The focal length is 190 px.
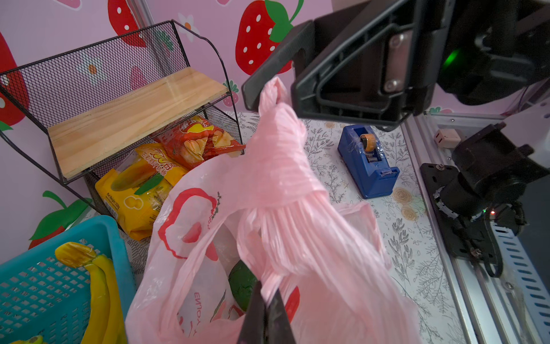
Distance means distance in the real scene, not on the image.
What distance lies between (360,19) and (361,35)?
0.011 metres

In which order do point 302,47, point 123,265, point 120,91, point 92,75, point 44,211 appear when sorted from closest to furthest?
1. point 302,47
2. point 123,265
3. point 44,211
4. point 92,75
5. point 120,91

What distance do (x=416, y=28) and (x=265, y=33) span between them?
496 mm

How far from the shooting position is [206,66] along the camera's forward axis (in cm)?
60.7

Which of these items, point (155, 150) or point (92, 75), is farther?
point (92, 75)

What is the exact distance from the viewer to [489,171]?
0.271m

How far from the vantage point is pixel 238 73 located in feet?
1.963

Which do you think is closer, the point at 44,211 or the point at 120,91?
the point at 44,211

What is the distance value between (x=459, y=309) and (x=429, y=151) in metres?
0.318

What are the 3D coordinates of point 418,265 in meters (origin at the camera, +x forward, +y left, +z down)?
(0.319, -0.253, 0.133)

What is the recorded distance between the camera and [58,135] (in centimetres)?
32.1

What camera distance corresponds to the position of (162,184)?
1.168 feet

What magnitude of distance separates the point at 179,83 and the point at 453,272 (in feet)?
1.941

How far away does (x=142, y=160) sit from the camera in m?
0.367

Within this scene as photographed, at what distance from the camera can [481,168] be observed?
27.9 cm

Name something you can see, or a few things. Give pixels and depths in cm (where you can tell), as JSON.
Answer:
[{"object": "blue tape dispenser", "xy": [367, 160], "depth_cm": 38.6}, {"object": "dark green toy fruit", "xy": [242, 283]}]

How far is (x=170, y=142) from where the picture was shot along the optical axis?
1.246 ft

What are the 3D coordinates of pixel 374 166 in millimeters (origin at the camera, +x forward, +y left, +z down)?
(379, -211, -24)
